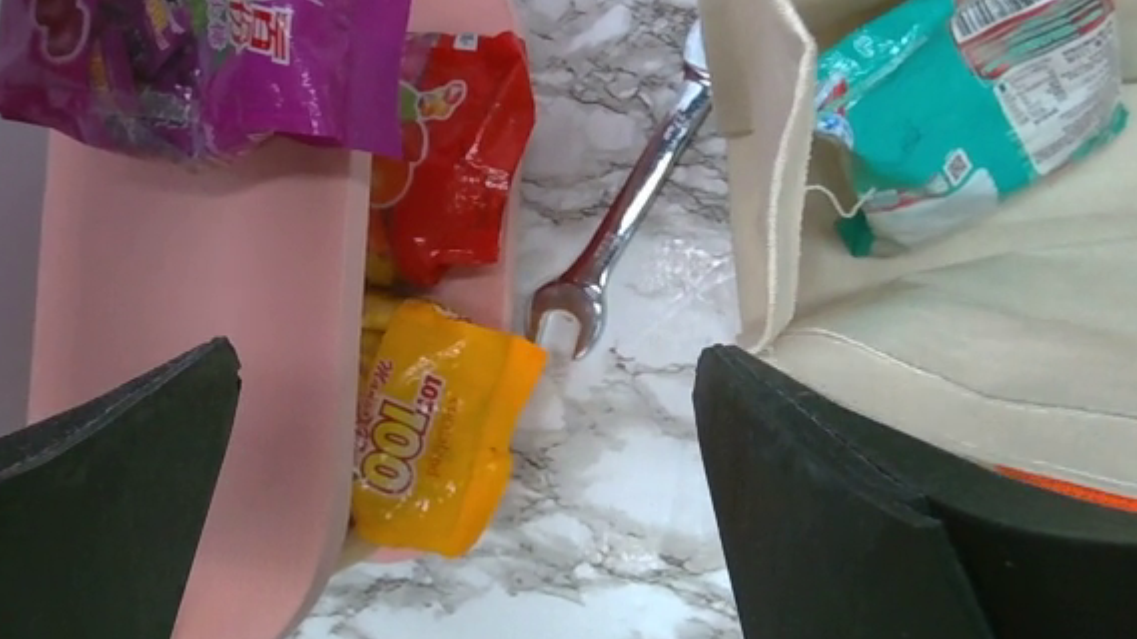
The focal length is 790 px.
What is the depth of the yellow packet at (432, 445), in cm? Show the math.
Actual size ≈ 12.4 cm
Endpoints: (401, 545), (470, 324)
Size in pixels = √((470 - 401)² + (545 - 324)²) = 232 px
Depth = focal length × actual size / size in pixels = 790 × 12.4 / 232 = 42.2 cm
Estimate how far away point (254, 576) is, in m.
0.318
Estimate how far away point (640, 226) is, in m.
0.460
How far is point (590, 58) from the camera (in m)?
0.478
